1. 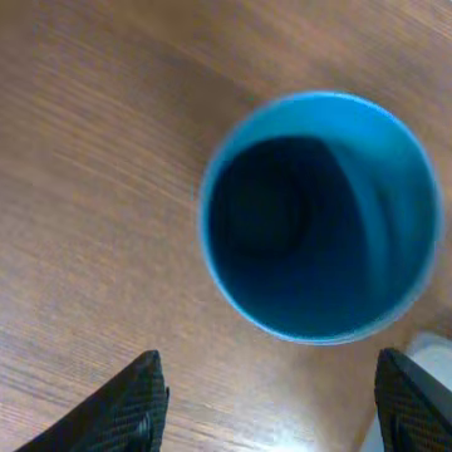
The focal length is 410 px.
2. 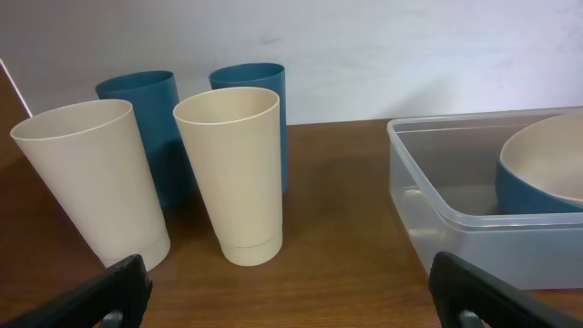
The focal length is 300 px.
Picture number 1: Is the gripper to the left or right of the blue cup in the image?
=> Left
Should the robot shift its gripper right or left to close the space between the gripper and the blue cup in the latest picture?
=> Left
